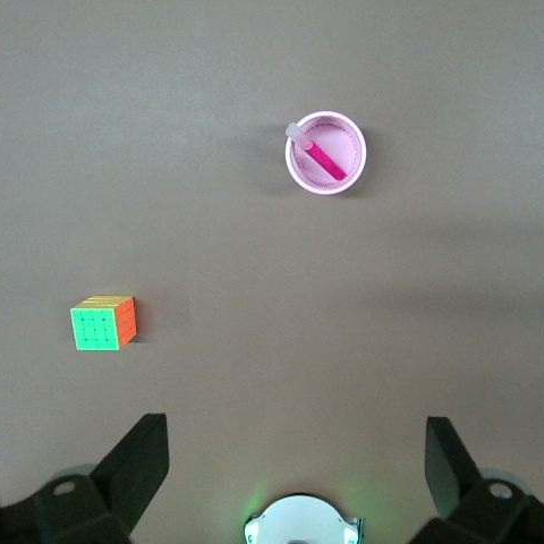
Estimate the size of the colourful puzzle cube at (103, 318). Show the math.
Actual span ≈ 7.5 cm
Edges: (103, 296), (103, 349)
Span in pixels = 349 − 296 = 53 px
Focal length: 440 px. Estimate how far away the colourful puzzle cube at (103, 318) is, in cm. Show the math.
Distance from the camera = focal length × actual span / span in pixels = 440 × 7.5 / 53 = 62.3 cm
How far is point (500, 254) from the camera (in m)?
0.611
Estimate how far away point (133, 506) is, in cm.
12.6
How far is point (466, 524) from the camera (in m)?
0.088
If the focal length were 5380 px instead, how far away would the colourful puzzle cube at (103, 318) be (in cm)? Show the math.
Distance from the camera = focal length × actual span / span in pixels = 5380 × 7.5 / 53 = 761.3 cm
